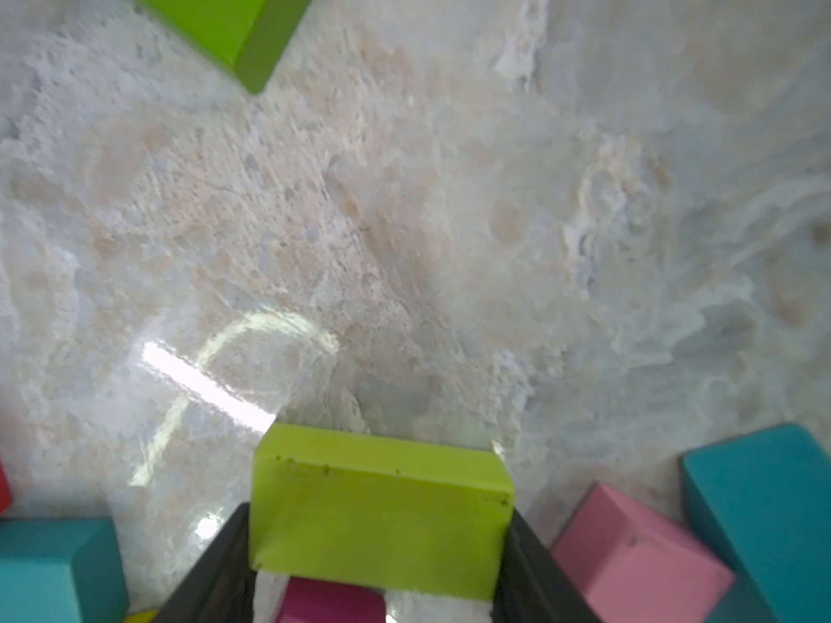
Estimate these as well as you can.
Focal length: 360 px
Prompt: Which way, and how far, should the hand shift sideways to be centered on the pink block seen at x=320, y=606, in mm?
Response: 15 millimeters left

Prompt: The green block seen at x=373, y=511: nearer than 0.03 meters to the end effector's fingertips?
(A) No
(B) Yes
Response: (B) Yes

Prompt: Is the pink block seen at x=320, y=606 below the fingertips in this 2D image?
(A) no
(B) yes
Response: (B) yes

